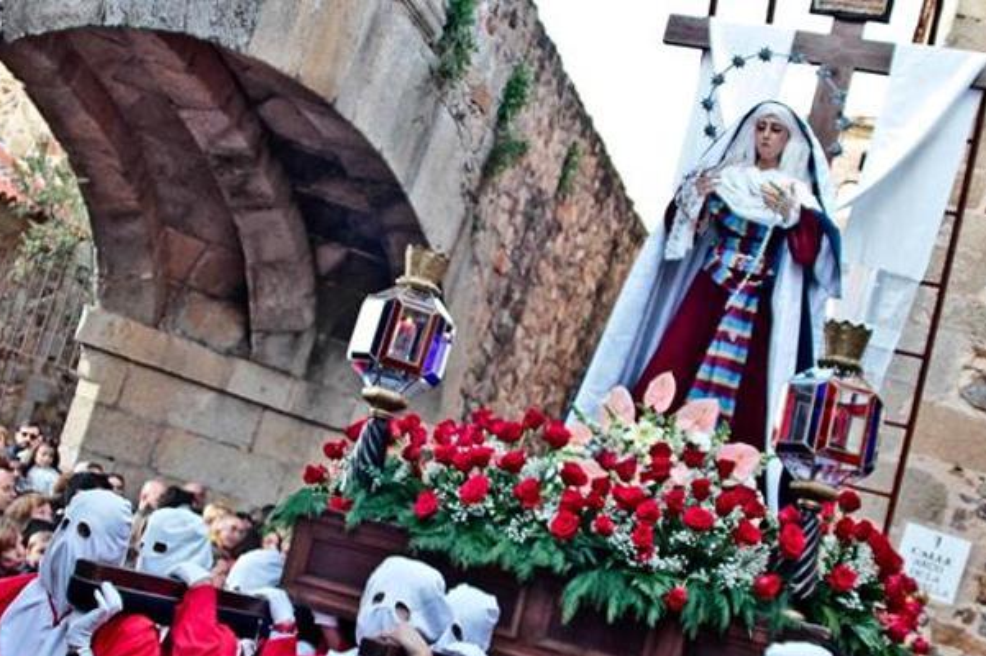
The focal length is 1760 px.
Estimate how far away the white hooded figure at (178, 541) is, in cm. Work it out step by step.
Edge pixels: (188, 508), (188, 584)
Real span ≈ 21.5 cm
Span in pixels = 584 − 508 = 76 px
Depth = focal length × real span ÷ span in pixels = 1760 × 21.5 ÷ 76 = 497.9 cm
